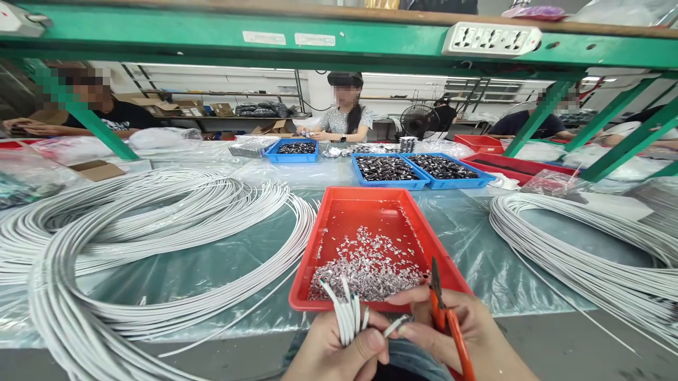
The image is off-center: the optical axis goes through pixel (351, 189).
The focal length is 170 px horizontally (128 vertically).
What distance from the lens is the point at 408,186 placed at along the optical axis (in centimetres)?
58.5

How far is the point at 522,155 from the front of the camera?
0.941 metres

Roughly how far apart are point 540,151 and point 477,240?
0.948m

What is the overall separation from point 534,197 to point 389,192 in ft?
1.458

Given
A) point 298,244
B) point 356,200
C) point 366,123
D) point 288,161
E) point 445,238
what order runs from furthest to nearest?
point 366,123
point 288,161
point 356,200
point 445,238
point 298,244

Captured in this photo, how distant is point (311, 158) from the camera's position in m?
0.829

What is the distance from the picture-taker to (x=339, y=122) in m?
1.125

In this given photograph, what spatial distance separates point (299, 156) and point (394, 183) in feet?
1.698

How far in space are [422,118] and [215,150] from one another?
5.345 feet

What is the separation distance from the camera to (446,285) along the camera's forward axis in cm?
26.0

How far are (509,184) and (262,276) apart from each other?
873mm

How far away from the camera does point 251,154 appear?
84.4cm

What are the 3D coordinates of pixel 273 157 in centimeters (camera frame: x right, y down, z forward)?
(-37.8, -20.7, 80.1)

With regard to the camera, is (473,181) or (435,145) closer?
(473,181)

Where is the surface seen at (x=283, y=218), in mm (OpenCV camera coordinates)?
(-184, 103, 446)

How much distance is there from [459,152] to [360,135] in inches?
23.10

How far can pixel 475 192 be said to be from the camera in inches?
24.34

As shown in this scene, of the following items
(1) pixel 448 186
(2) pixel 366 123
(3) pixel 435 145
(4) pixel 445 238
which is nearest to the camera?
(4) pixel 445 238

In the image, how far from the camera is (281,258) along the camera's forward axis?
0.322m

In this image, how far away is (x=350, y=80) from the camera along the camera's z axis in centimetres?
93.3

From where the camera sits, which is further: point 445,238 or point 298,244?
point 445,238

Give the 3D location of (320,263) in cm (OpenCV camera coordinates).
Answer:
(-6.0, 18.9, 31.7)

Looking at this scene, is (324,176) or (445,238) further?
(324,176)
